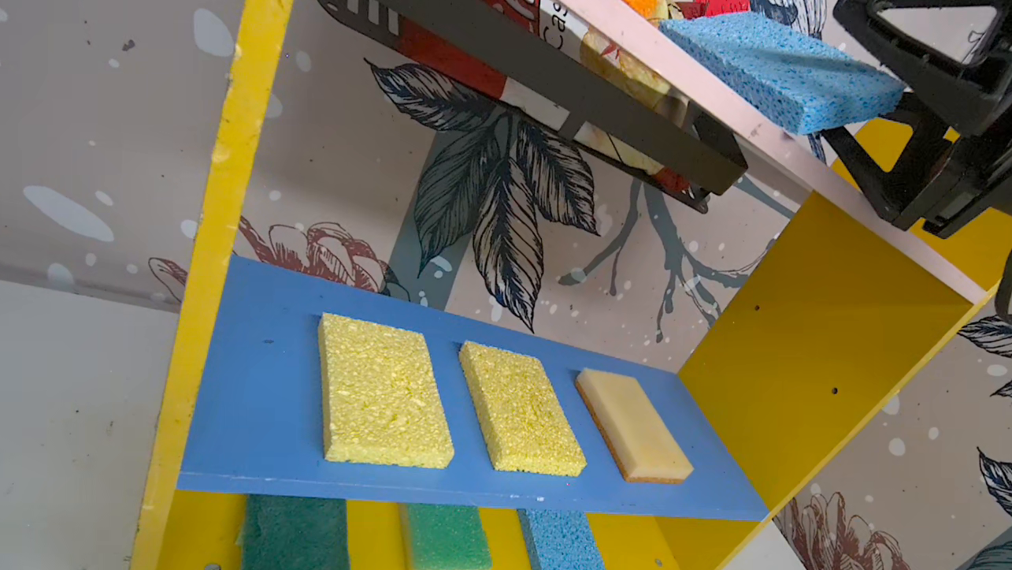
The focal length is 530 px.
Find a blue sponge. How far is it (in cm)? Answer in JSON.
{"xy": [789, 72], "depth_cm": 27.2}
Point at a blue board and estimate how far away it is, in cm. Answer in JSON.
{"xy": [258, 415], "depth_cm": 30.9}
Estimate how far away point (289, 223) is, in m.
0.564
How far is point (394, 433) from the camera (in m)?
0.332
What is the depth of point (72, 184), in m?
0.470
